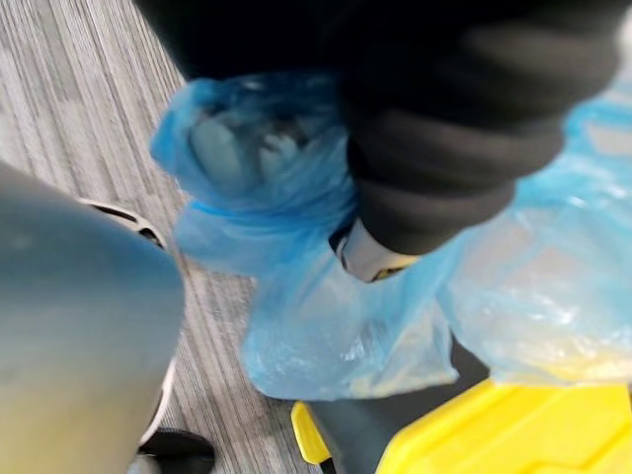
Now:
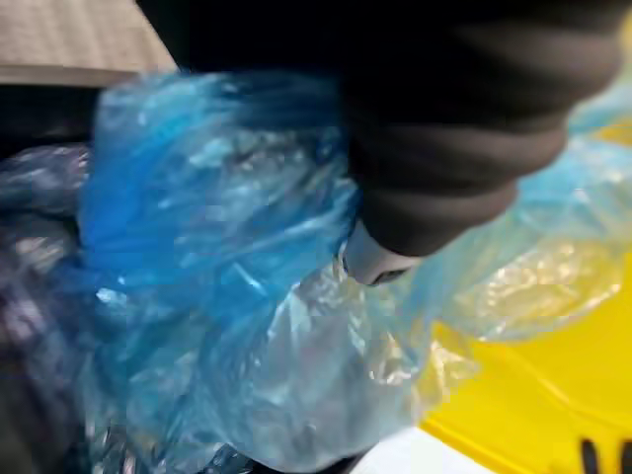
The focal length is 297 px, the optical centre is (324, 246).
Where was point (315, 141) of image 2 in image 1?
moved
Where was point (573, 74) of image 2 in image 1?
on the gripper
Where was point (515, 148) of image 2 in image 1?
on the gripper
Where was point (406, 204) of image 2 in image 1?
on the gripper
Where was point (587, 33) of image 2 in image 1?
on the gripper
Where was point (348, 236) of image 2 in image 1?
moved
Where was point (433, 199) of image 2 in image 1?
on the gripper
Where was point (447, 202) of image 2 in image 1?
on the gripper
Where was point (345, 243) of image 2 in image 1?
moved
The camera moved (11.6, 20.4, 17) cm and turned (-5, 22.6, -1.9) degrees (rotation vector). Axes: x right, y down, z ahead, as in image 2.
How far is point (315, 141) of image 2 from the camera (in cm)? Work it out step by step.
In image 1: it moved, so can't triangulate
Depth: about 8.3 cm
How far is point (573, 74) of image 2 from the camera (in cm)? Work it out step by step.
In image 1: it moves with the camera, so can't triangulate
Depth: about 4.2 cm
